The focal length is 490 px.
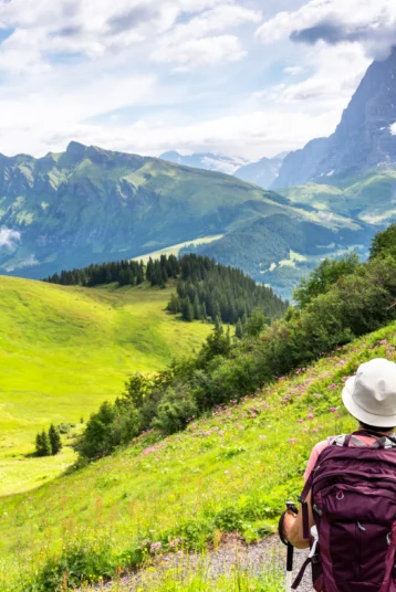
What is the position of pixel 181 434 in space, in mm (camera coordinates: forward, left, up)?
(30432, 993, -8620)

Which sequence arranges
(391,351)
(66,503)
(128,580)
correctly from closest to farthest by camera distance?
1. (128,580)
2. (391,351)
3. (66,503)

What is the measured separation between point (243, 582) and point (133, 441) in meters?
36.9

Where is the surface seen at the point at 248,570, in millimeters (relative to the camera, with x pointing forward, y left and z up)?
(8586, -874, -4774)

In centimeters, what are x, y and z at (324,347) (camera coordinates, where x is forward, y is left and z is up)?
(3157, -816, -333)

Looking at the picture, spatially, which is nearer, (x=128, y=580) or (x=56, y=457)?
(x=128, y=580)

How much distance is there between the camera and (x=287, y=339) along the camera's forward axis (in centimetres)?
3394

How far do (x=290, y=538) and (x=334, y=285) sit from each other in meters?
37.2

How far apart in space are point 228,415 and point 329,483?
2470 cm

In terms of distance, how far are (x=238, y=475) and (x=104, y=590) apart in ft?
23.7

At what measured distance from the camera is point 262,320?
72241mm

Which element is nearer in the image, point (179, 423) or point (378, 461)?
point (378, 461)

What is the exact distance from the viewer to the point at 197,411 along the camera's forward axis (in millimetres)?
35968

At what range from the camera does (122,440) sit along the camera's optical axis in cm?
5139

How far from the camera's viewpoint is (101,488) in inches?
1008

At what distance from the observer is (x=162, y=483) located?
19900 millimetres

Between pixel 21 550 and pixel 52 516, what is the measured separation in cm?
688

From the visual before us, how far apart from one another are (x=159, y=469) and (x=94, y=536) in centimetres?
1068

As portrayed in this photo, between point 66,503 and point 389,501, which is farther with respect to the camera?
point 66,503

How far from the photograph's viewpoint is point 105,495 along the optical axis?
75.9ft

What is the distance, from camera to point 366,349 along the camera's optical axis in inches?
962

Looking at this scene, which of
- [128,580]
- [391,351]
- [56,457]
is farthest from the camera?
[56,457]

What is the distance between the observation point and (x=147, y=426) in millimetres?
50184
